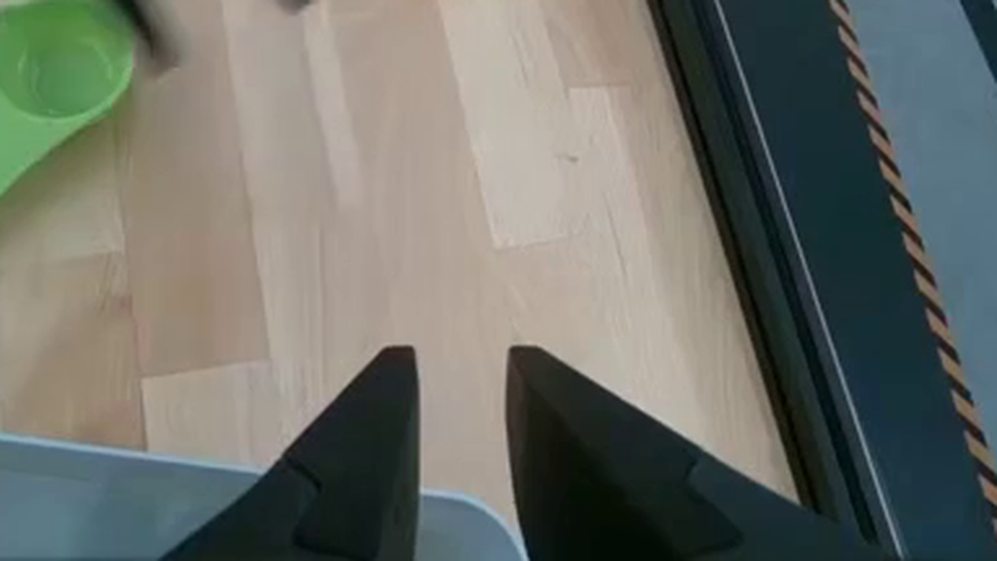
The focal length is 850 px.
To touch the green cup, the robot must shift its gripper 0.137 metres to the left, 0.002 metres up and 0.218 metres forward.
